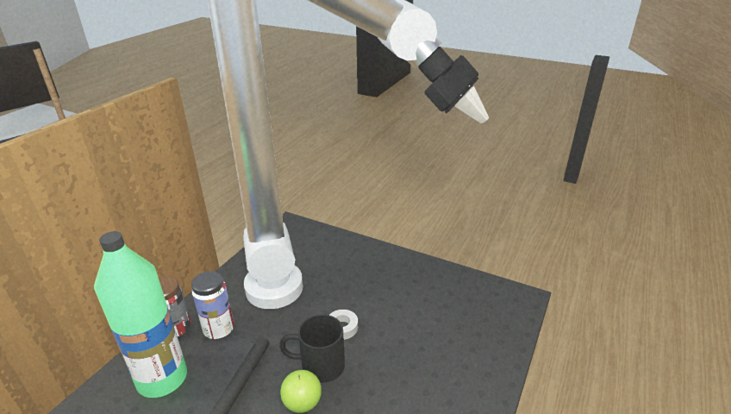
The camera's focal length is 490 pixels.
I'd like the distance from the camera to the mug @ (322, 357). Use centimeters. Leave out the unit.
82.9
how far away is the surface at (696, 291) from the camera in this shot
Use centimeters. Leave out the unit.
201.6
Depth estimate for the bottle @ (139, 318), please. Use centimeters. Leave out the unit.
74.8
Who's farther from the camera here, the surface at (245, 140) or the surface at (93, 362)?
surface at (93, 362)
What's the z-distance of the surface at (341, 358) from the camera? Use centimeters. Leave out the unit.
86.3
